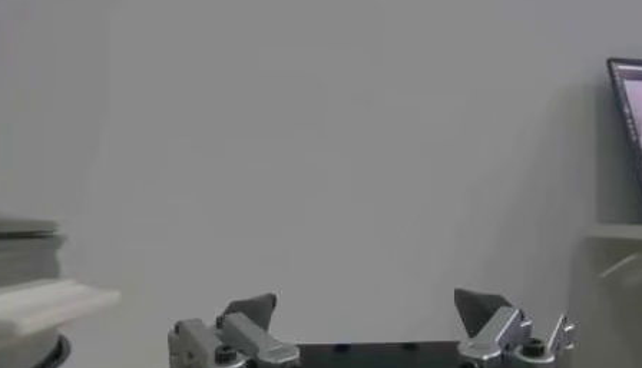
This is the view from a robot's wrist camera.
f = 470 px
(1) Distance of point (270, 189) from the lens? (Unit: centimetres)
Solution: 62 centimetres
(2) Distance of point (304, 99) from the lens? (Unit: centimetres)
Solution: 63 centimetres
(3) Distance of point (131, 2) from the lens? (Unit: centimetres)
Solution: 63 centimetres
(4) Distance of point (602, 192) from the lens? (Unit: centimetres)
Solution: 65 centimetres
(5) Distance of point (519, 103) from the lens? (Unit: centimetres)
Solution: 64 centimetres
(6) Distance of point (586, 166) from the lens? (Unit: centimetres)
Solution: 65 centimetres
